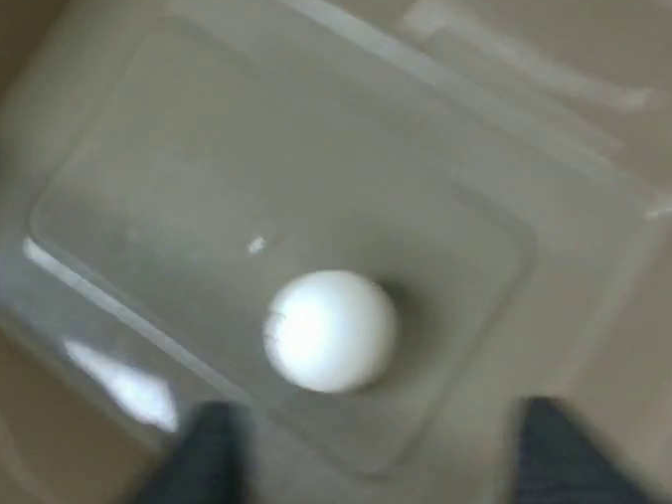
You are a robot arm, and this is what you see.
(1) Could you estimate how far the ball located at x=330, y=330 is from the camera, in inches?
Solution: Somewhere near 12 inches.
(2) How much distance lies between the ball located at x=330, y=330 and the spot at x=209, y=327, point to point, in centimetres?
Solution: It comes to 7 centimetres.
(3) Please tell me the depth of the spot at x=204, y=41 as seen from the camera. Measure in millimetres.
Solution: It's about 372 millimetres away.
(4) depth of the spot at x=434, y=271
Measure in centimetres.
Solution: I'd estimate 34 centimetres.
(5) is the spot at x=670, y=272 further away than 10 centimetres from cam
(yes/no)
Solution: yes
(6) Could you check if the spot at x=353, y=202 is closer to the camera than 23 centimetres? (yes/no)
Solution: no
